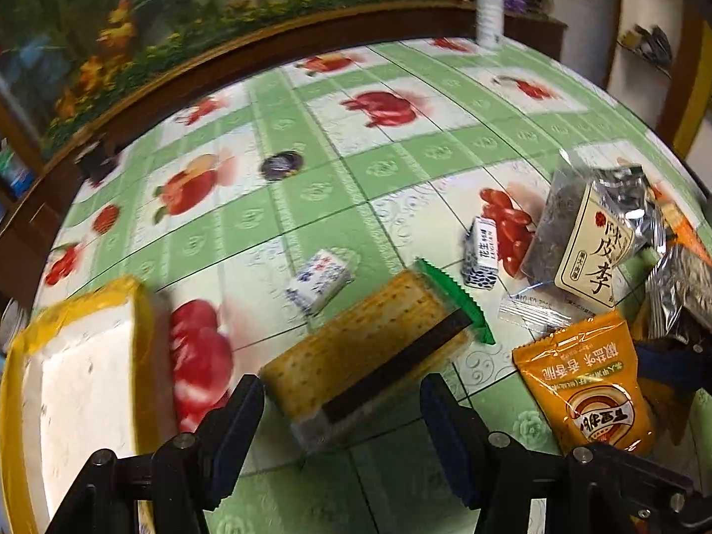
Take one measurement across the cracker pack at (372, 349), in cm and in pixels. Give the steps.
Physical span ≈ 4.4 cm
Edges: (346, 309), (400, 392)
Span in pixels = √((400 - 346)² + (392 - 309)²) = 99 px
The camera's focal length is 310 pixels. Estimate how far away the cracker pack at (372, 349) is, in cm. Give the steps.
Distance from the camera = focal length · physical span / span in pixels = 310 · 4.4 / 99 = 13.8 cm
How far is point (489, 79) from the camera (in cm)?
27.4
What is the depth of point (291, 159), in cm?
23.4
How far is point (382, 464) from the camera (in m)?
0.123
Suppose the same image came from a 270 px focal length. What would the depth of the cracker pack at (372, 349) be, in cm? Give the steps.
Distance from the camera = focal length · physical span / span in pixels = 270 · 4.4 / 99 = 12.0 cm
